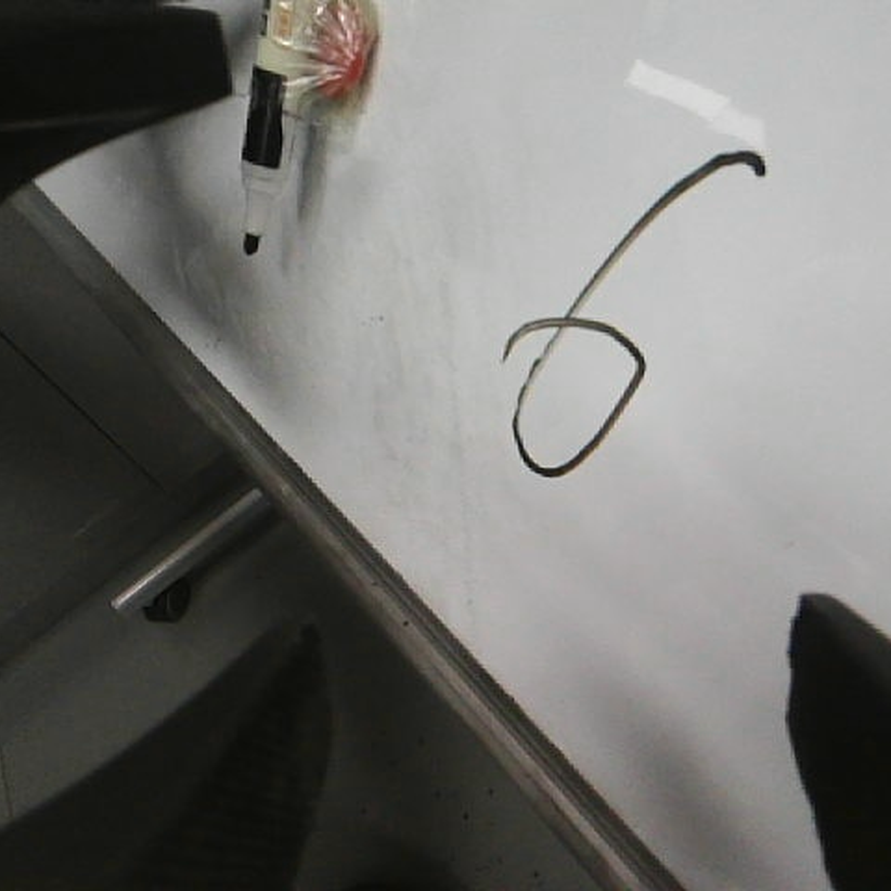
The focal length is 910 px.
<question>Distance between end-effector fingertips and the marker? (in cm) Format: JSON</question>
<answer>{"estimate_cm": 22.7}</answer>
